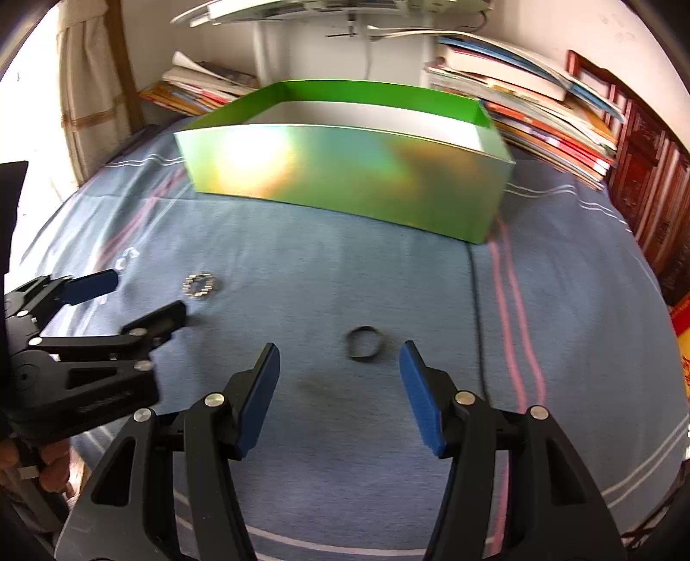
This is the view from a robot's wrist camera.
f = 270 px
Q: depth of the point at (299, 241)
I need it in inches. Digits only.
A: 7.6
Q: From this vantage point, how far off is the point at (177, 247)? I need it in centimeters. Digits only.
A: 19.5
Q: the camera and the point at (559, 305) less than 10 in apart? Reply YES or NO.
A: YES
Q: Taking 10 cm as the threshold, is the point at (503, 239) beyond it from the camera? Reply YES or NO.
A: YES
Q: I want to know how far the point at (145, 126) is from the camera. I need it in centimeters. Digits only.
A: 44.1
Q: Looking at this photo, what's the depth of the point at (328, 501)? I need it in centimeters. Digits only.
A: 8.8
